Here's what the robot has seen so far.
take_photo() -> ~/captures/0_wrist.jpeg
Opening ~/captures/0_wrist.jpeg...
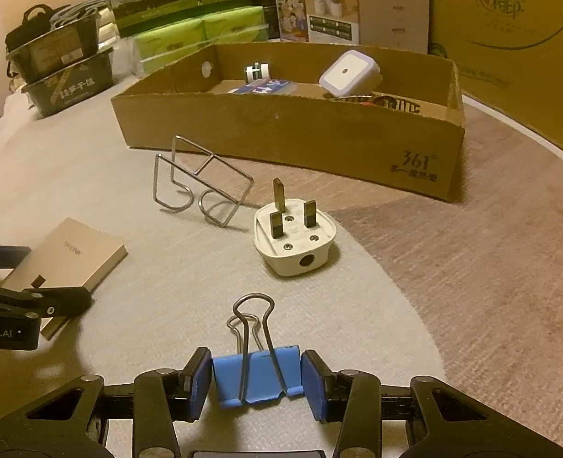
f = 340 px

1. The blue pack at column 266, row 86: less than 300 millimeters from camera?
nope
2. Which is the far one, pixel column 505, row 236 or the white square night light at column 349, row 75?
the white square night light at column 349, row 75
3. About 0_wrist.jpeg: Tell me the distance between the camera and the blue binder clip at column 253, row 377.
136 millimeters
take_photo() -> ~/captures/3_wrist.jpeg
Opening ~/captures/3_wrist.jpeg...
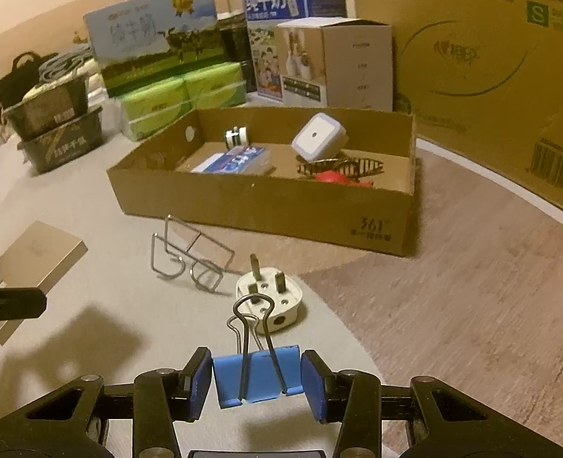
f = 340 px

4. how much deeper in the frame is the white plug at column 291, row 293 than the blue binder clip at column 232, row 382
128 millimeters
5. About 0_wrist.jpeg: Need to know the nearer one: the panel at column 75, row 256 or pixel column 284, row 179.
the panel at column 75, row 256
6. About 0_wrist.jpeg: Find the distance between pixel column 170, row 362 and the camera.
168 millimeters
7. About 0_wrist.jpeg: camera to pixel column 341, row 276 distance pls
204 millimeters
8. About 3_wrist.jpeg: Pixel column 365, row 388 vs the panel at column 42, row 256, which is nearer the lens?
pixel column 365, row 388
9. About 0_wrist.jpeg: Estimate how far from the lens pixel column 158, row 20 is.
554 millimeters
